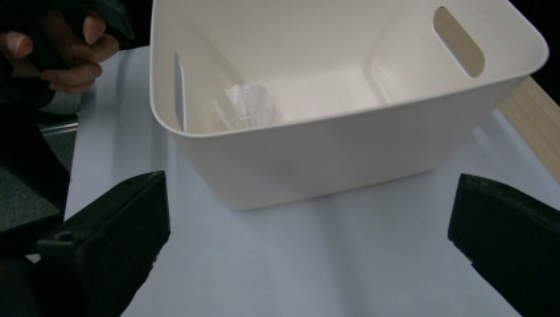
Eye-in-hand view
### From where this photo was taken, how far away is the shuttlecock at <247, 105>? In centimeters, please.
31.9

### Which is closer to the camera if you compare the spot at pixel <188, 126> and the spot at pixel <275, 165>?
spot at pixel <275, 165>

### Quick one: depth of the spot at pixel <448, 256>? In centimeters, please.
26.4

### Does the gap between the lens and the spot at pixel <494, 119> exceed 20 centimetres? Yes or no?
Yes

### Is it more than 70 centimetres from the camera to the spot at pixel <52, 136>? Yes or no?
Yes

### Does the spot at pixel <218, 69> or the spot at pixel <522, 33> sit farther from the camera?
spot at pixel <218, 69>

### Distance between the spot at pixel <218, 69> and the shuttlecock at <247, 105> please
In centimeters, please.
5.8

